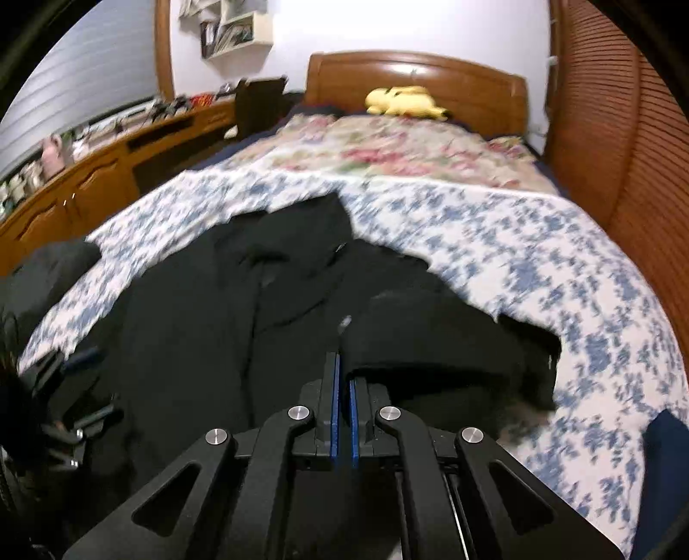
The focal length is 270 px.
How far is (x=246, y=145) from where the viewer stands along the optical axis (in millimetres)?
983

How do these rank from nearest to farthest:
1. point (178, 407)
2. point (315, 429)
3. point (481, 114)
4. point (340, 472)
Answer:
point (315, 429) < point (340, 472) < point (178, 407) < point (481, 114)

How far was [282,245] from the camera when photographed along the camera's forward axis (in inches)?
15.35

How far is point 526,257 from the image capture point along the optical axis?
0.368m

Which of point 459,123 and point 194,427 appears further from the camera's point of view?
point 459,123

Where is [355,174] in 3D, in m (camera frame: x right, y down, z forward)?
(0.030, -0.326, 0.668)

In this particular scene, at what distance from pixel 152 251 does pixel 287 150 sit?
0.658 meters

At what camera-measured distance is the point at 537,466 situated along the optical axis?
0.165 meters

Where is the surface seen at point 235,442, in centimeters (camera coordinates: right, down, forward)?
(-3.2, 4.4, 6.6)

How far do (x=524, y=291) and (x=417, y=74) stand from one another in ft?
5.091

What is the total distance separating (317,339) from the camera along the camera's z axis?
284 millimetres

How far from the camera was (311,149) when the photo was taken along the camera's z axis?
0.878 m

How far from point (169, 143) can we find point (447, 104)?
1592 millimetres

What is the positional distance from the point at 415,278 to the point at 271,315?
0.183m

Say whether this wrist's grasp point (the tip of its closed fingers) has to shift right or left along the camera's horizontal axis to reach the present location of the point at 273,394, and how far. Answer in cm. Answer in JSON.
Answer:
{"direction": "left", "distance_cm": 6.7}

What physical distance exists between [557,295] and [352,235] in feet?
1.089

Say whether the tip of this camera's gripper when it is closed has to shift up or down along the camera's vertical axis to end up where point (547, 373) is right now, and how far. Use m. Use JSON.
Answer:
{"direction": "down", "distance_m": 0.036}

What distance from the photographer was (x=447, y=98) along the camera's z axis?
1155mm

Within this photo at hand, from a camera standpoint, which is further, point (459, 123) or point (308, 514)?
point (459, 123)

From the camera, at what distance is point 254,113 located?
3.589 feet

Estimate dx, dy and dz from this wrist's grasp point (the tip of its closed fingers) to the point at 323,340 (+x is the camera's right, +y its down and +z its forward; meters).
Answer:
(-0.023, 0.011, 0.153)

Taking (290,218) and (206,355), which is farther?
(290,218)

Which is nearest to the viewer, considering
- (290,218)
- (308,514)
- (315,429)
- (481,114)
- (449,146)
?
(315,429)

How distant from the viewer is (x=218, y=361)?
25.8 cm

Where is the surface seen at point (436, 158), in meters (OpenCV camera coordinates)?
(0.327, -0.489, 0.822)

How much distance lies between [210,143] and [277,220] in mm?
1479

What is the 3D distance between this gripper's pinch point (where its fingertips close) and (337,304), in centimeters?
19.1
